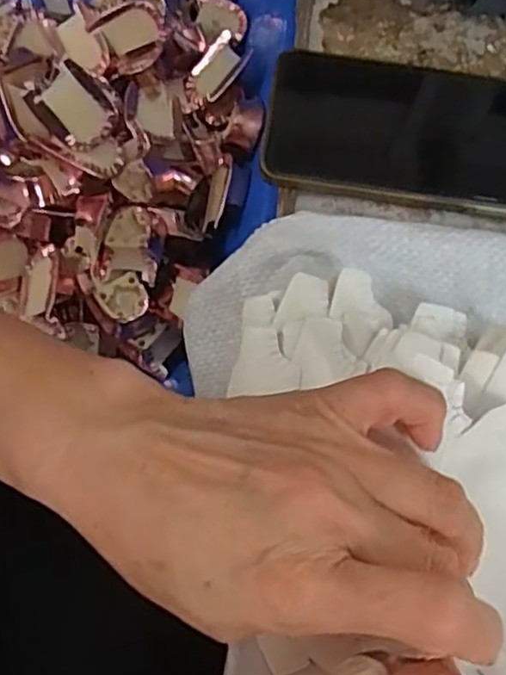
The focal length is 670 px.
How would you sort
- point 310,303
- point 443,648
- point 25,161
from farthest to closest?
point 25,161 > point 310,303 > point 443,648

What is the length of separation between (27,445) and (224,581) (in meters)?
0.075

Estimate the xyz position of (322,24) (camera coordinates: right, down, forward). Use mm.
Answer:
(38, -170, 361)

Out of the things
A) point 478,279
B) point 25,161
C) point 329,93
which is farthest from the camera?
point 25,161

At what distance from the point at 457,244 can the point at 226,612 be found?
0.197 m

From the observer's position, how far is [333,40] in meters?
0.355

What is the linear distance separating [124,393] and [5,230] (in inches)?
10.93

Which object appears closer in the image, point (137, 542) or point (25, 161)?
point (137, 542)

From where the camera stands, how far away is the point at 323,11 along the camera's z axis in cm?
36.4

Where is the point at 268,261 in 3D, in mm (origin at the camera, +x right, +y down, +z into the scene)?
(7, -35, 310)

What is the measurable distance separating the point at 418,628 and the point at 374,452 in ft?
0.170

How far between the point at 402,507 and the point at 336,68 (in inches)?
9.12

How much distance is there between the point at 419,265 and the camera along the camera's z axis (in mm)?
303

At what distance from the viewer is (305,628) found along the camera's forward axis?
17.8cm

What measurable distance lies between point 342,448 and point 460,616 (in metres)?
0.055

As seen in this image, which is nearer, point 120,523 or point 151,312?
point 120,523

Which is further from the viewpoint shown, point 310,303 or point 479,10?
point 479,10

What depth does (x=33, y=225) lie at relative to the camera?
0.454m

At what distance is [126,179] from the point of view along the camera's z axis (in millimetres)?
453

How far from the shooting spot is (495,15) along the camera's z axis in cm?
36.2

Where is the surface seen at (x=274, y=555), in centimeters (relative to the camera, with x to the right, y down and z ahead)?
(0.6, 5.8, 18.0)

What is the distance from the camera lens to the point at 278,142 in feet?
1.165

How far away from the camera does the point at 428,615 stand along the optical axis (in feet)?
0.560
